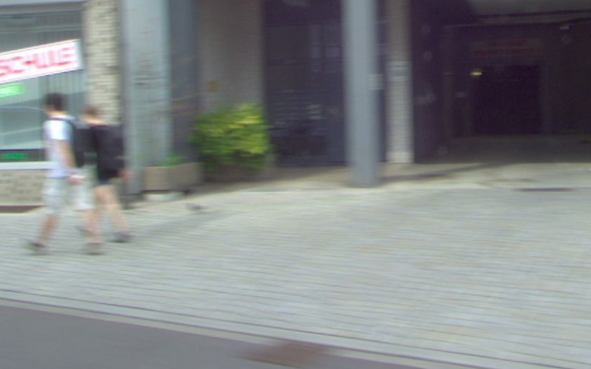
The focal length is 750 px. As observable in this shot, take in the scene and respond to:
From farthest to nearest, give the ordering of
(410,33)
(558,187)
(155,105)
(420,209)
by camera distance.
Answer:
(410,33)
(155,105)
(558,187)
(420,209)

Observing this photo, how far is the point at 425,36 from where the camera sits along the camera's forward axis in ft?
57.5

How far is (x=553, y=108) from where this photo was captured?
24523mm

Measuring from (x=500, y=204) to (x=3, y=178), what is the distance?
7.61m

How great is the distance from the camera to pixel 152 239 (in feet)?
29.2

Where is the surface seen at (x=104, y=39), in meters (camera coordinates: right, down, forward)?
(-2.83, -2.10, 11.34)

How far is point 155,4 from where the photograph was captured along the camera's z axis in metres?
12.2

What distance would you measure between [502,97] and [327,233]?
36.0m

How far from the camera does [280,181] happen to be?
12.7m

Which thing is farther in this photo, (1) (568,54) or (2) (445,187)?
(1) (568,54)

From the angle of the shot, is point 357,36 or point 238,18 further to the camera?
point 238,18

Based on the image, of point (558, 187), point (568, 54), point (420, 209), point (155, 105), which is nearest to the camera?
point (420, 209)

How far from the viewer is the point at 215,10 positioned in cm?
1457

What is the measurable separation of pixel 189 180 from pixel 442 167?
203 inches

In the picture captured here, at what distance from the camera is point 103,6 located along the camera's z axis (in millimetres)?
11292

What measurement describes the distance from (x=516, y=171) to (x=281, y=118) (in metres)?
5.37

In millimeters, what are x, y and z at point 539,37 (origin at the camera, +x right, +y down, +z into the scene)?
(8316, -4790, 24429)

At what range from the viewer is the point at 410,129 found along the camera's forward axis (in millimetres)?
15121

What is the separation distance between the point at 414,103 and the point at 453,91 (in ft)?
28.7

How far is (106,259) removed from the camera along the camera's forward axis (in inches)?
321

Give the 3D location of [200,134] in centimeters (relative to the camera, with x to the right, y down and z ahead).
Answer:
(-157, -82, 1269)

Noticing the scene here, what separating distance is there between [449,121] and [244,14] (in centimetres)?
866

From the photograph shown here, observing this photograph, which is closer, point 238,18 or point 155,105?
point 155,105
